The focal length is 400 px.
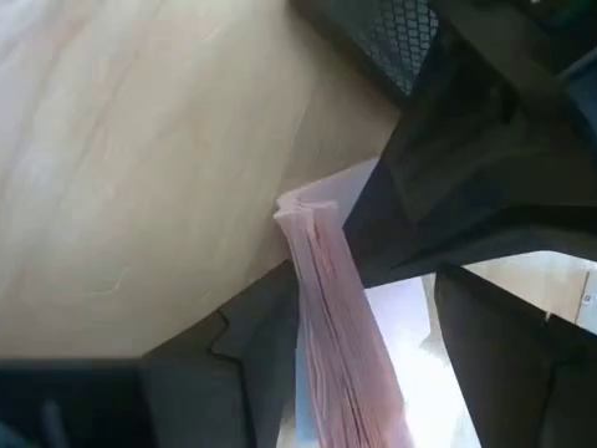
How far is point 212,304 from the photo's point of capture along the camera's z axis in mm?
105

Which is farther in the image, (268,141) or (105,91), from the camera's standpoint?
(268,141)

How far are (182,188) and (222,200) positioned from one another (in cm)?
1.1

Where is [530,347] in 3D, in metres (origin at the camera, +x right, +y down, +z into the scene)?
(0.037, 0.020, 0.061)

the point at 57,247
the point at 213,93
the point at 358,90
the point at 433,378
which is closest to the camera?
the point at 57,247

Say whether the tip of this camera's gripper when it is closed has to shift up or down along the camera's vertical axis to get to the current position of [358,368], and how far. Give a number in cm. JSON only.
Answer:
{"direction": "down", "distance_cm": 2.4}

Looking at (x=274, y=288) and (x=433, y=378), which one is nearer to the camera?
(x=274, y=288)

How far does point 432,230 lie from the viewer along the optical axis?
96mm

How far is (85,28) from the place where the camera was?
86 millimetres

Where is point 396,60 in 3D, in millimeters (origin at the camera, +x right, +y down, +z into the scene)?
(33, -56, 135)

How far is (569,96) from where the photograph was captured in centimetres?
6.7

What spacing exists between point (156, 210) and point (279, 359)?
1.73 inches

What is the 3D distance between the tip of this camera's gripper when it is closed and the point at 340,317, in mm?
13

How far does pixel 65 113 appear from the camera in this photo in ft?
0.275

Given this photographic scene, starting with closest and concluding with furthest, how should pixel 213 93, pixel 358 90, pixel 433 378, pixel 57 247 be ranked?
pixel 57 247, pixel 213 93, pixel 358 90, pixel 433 378

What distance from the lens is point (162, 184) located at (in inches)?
3.81

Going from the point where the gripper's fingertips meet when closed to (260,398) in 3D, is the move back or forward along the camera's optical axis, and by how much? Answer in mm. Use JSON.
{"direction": "back", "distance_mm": 37}

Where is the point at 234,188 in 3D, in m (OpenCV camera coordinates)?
(-0.017, -0.009, 0.109)

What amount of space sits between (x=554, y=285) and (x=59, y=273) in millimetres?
311

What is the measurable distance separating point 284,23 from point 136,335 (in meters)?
0.095

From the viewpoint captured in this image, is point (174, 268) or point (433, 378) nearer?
point (174, 268)

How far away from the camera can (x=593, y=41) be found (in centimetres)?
6.5

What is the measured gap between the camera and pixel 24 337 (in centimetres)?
7.9

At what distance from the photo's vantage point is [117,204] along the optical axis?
90 mm

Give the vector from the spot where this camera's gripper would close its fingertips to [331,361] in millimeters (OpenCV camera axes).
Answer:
(-10, 21, 9)

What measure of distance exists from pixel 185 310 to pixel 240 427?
1.72 inches
